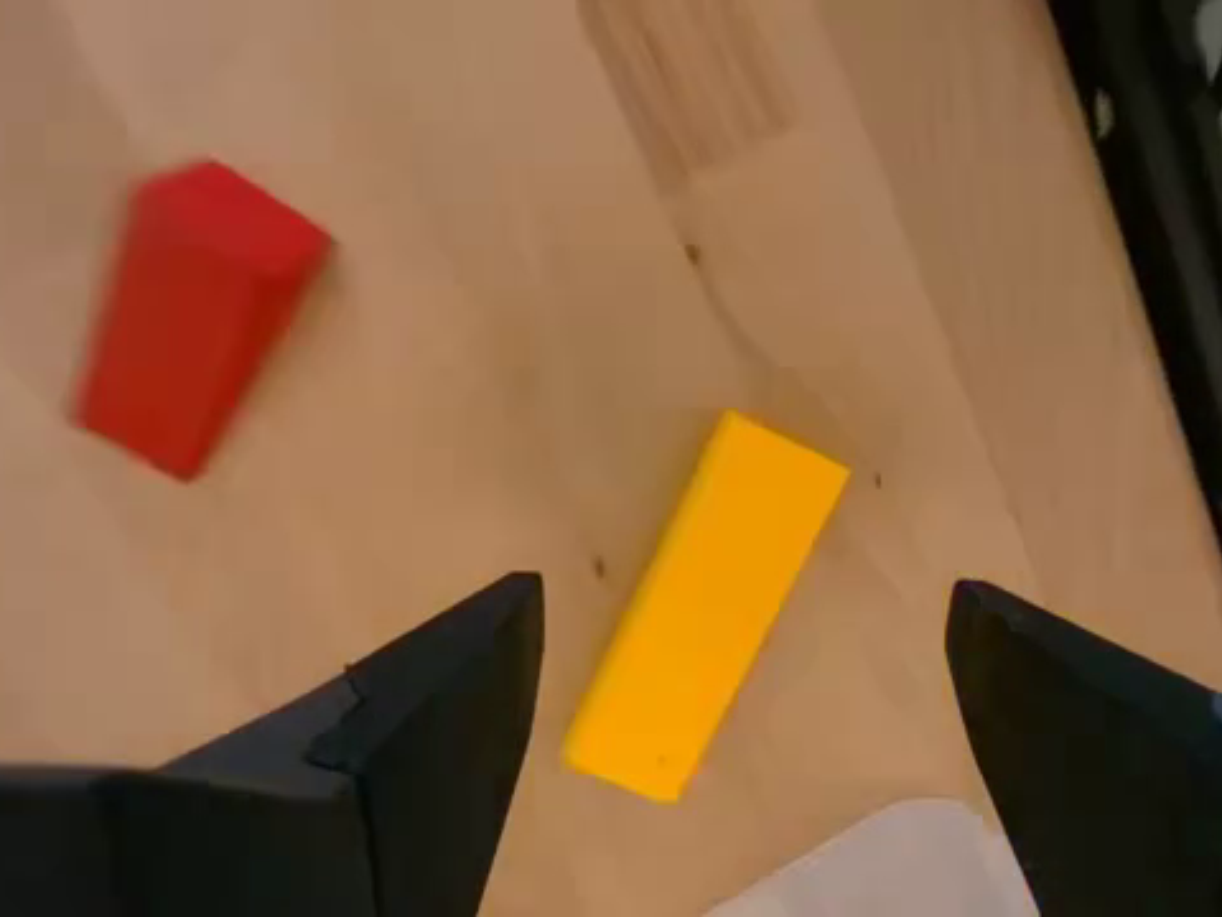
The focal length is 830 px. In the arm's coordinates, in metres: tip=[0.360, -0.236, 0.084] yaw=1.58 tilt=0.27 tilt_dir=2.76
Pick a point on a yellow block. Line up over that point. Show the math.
Yellow block: pixel (709, 604)
Spot straight below the gripper: (672, 512)
Error right in the image ≈ 0.008 m
Error up in the image ≈ -0.022 m
Image right, in the arm's axes = (cos(yaw), sin(yaw)) = (cos(1.58), sin(1.58)) = (-0.009, 1.000)
Image up, in the arm's axes = (-sin(yaw), cos(yaw)) = (-1.000, -0.009)
Move = error right * image right + error up * image up = 0.008 * (-0.009, 1.000) + (-0.022) * (-1.000, -0.009) = (0.022, 0.008) m
New position = tip + move = (0.360, -0.236) + (0.022, 0.008) = (0.382, -0.228) m
Distance to move = sqrt(0.022^2 + 0.008^2) = 0.023 m
Lined up before moving (within 0.02 m)? 0.023 >= 0.02, so no
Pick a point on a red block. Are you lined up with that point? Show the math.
Red block: pixel (197, 312)
Spot straight below the gripper: (672, 512)
Error right in the image ≈ -0.099 m
Error up in the image ≈ 0.046 m
Image right, in the arm's axes = (cos(yaw), sin(yaw)) = (cos(1.58), sin(1.58)) = (-0.009, 1.000)
Image up, in the arm's axes = (-sin(yaw), cos(yaw)) = (-1.000, -0.009)
Move = error right * image right + error up * image up = -0.099 * (-0.009, 1.000) + 0.046 * (-1.000, -0.009) = (-0.045, -0.099) m
New position = tip + move = (0.360, -0.236) + (-0.045, -0.099) = (0.315, -0.335) m
Distance to move = sqrt((-0.045)^2 + (-0.099)^2) = 0.109 m
Lined up (within 0.02 m)? 0.109 >= 0.02, so no
